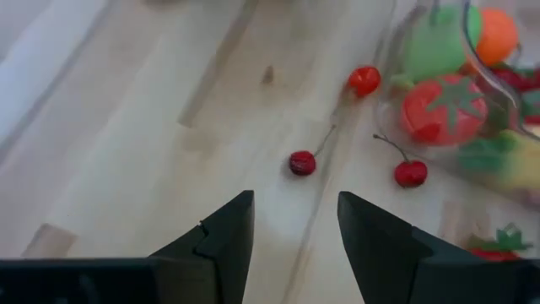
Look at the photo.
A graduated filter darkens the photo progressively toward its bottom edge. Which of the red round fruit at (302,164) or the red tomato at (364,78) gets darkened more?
the red round fruit

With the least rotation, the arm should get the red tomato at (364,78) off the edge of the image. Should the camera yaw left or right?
left

